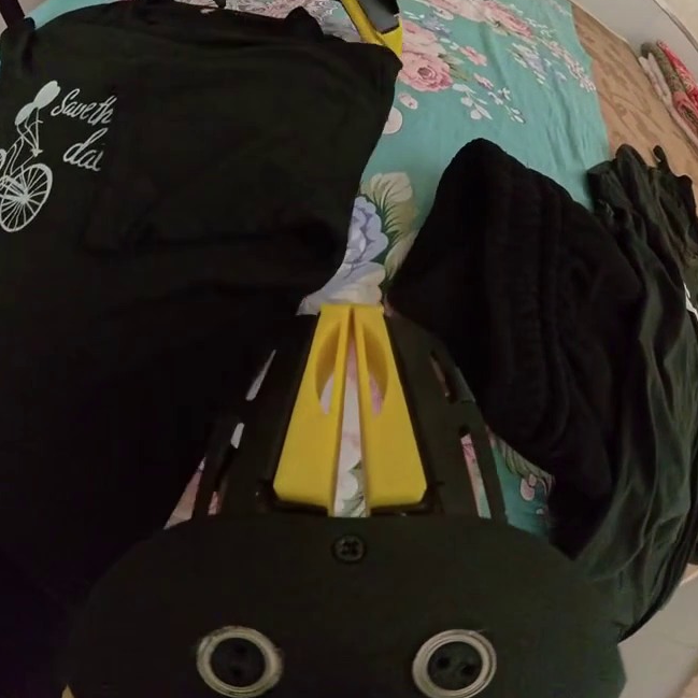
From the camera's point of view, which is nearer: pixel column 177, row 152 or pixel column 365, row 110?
pixel column 177, row 152
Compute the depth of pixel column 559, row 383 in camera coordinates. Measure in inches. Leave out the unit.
6.7
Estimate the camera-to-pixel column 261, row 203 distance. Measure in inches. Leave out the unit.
8.2
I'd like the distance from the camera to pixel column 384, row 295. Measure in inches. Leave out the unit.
9.0
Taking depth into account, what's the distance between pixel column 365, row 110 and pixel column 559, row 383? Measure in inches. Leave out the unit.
11.5
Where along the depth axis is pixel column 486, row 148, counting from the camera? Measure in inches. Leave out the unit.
7.6
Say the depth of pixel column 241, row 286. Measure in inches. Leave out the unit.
7.9
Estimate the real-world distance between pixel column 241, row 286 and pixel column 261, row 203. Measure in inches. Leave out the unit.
2.7
